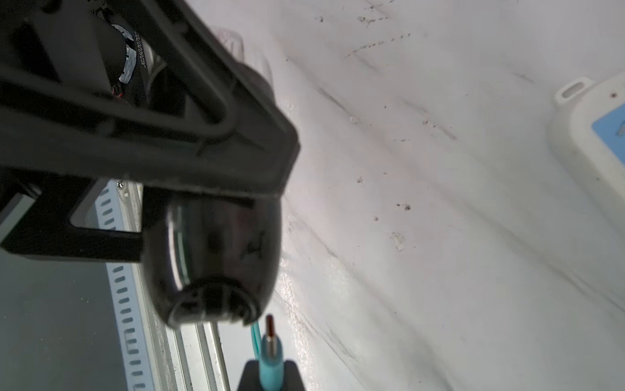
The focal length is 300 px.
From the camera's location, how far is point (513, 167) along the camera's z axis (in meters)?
0.222

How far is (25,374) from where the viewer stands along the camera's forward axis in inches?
14.03

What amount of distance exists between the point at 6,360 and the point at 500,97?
651mm

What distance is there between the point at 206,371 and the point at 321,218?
182 mm

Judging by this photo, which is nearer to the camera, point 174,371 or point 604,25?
point 604,25

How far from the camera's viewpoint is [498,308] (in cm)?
21.9

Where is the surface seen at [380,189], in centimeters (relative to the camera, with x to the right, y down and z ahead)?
(5.0, -0.4, 24.4)

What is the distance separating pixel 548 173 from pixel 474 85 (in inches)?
2.80

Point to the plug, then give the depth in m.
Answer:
[270, 354], 0.078 m

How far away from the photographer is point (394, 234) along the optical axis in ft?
0.785

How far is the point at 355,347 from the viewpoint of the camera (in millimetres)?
242

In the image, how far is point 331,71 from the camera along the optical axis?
0.852 ft

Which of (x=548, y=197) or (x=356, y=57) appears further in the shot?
(x=356, y=57)

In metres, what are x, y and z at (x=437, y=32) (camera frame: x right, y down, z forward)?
(0.087, -0.109, 0.240)

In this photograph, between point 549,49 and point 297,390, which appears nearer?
point 297,390

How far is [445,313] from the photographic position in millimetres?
227

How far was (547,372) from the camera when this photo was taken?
21.1 centimetres

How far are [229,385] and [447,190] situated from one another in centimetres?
24.8
